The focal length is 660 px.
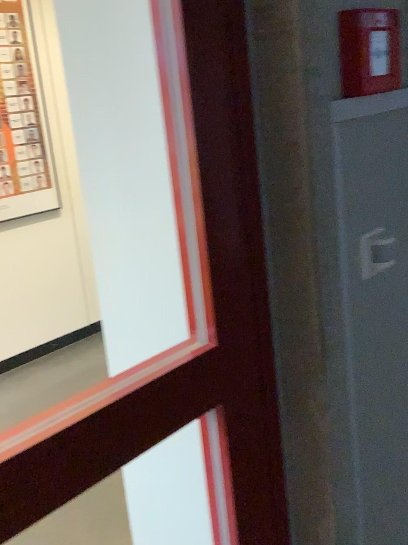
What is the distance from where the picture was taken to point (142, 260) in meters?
1.49

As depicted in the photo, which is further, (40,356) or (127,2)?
(40,356)

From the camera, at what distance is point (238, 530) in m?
1.07

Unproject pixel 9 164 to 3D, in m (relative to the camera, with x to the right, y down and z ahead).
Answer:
(-1.07, -0.60, 3.65)

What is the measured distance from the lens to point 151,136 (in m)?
1.35

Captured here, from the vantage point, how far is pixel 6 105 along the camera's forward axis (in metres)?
3.59

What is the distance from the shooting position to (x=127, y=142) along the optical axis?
1407 millimetres

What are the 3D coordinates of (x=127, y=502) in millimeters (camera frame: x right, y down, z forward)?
(-202, 608, 1802)

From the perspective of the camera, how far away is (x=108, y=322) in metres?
1.58

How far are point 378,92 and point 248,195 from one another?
305 mm

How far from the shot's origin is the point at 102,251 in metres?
1.52

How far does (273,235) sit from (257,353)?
0.60 feet

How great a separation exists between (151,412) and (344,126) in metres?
0.54

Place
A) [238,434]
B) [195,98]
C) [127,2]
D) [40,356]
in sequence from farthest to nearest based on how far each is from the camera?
1. [40,356]
2. [127,2]
3. [238,434]
4. [195,98]

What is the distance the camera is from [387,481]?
137 cm

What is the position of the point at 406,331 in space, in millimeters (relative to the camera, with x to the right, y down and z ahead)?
(407, 119, 1325)

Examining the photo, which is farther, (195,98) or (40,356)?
(40,356)

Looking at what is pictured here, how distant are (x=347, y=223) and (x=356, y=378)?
0.92 feet

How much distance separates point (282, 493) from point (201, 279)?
0.41m

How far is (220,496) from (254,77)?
25.4 inches

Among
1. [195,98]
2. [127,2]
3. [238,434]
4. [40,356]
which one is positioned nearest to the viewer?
[195,98]

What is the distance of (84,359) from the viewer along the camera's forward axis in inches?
154
